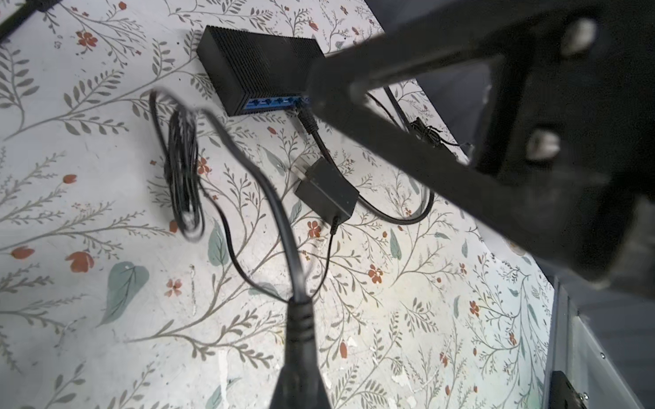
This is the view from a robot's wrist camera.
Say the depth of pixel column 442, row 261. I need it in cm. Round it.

37 centimeters

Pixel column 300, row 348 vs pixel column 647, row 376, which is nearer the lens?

Pixel column 300, row 348

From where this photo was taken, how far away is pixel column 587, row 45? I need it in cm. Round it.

7 centimeters

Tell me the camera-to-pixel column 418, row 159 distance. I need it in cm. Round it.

9 centimeters

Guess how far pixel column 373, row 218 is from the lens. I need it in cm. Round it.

32 centimeters

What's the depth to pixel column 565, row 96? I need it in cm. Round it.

7 centimeters

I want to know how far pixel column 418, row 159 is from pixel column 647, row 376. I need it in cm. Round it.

78 centimeters

